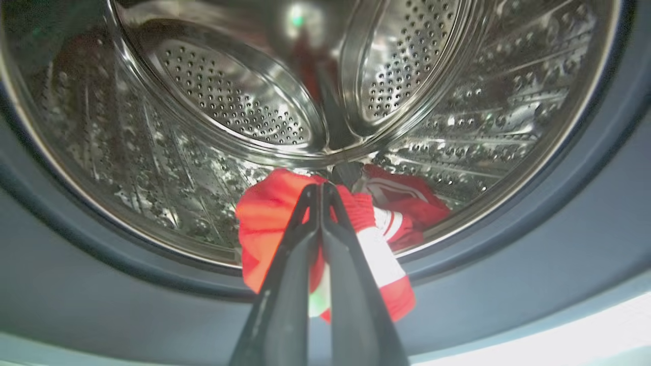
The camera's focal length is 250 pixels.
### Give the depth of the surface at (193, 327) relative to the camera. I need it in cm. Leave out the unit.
17.3

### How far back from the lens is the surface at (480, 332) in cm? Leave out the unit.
18.3

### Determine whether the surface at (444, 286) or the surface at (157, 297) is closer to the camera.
surface at (157, 297)

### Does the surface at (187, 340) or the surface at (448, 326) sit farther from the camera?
surface at (448, 326)

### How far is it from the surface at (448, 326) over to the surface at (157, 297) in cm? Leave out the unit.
21.9

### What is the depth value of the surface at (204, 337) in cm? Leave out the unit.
17.5

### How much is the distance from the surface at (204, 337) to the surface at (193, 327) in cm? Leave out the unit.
1.1

